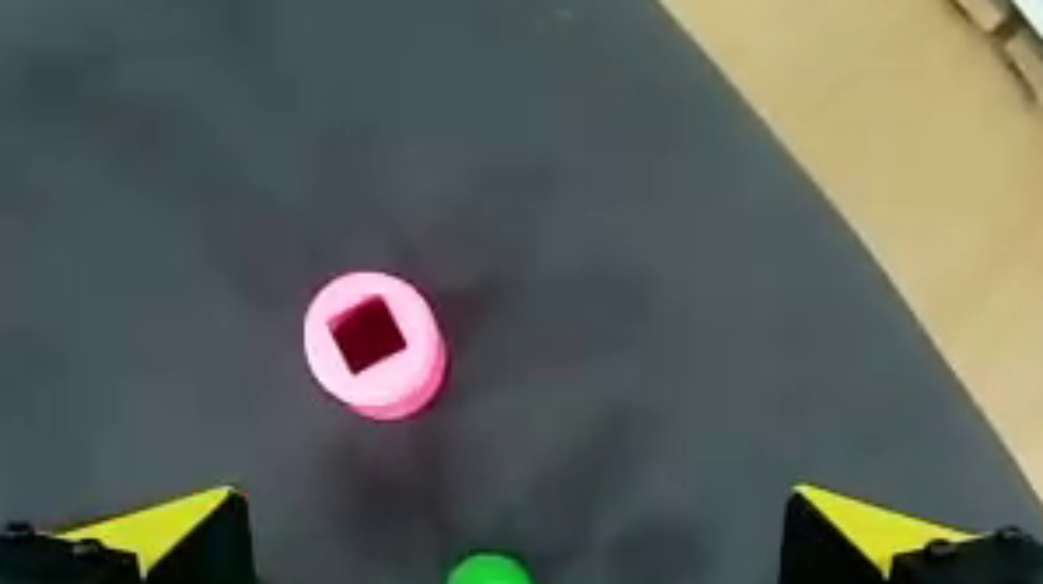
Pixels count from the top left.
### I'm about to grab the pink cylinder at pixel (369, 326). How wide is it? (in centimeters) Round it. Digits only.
4

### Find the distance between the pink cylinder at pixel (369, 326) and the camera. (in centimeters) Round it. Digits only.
20

